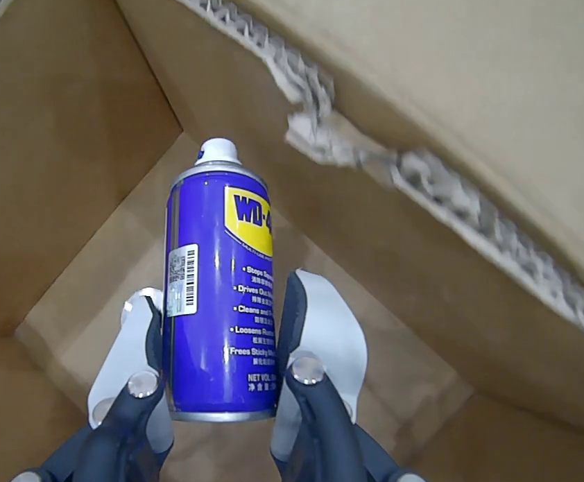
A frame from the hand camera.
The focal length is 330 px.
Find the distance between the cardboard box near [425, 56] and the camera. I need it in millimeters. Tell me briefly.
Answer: About 99 mm.
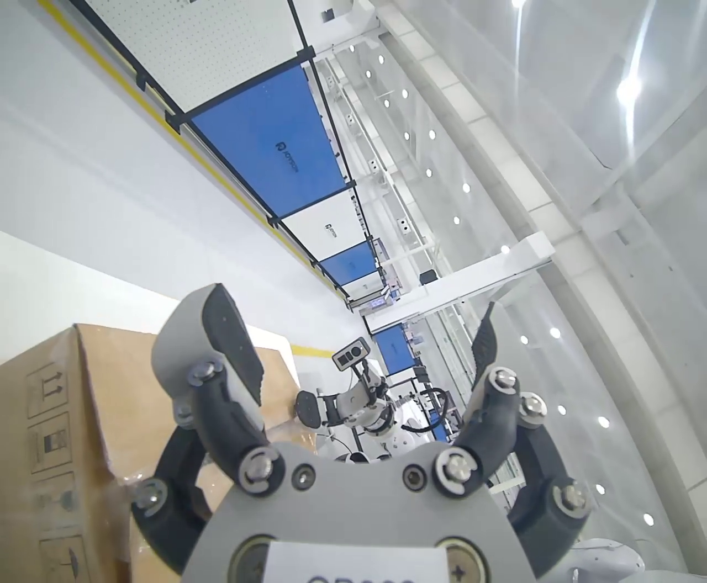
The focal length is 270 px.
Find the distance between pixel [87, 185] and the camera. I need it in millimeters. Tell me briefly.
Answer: About 1078 mm.
